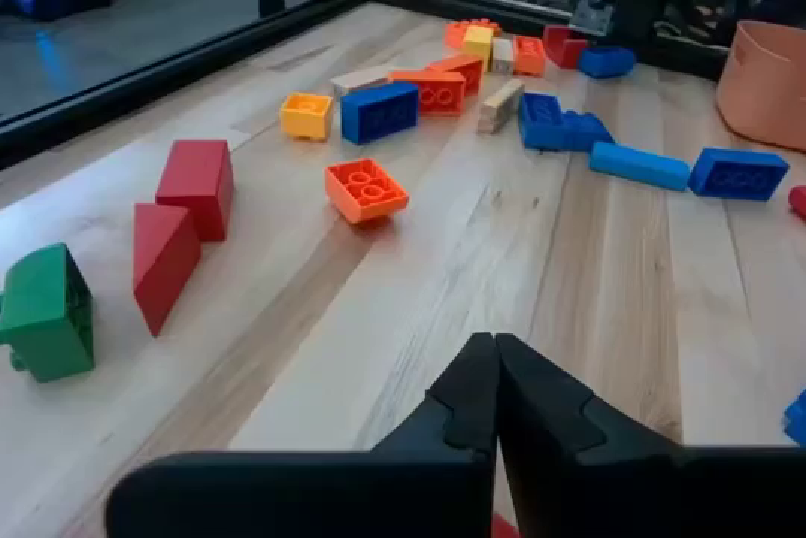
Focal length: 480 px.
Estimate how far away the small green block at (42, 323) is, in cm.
19.0
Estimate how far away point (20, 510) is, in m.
0.16
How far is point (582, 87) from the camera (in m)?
0.49
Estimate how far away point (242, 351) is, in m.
0.21
